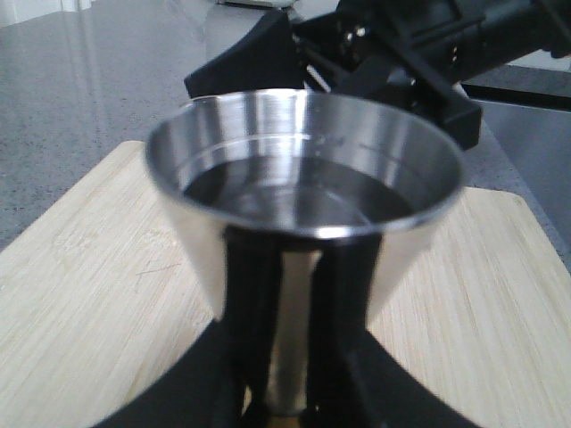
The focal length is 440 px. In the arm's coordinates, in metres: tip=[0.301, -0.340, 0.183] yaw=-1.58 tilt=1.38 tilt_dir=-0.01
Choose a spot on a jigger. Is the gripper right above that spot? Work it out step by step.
Jigger: at (303, 170)
Where the gripper would land: (284, 321)
Offset right in the image ≈ 0.001 m
Offset up in the image ≈ -0.006 m (measured in the arm's xy plane; from this camera angle, the point appears above the landing spot)
Image right, in the arm's axes = (cos(yaw), sin(yaw)) = (cos(-1.58), sin(-1.58)) = (-0.009, -1.000)
Image up, in the arm's axes = (-sin(yaw), cos(yaw)) = (1.000, -0.009)
Move = offset right × image right + offset up × image up = 0.001 × (-0.009, -1.000) + (-0.006) × (1.000, -0.009) = (-0.006, -0.001) m
Goal = tip + move = (0.301, -0.340) + (-0.006, -0.001) = (0.295, -0.341) m
Distance to move = √((-0.006)² + (-0.001)²) = 0.006 m
Lined up (within 0.02 m)? 0.006 < 0.02, so yes
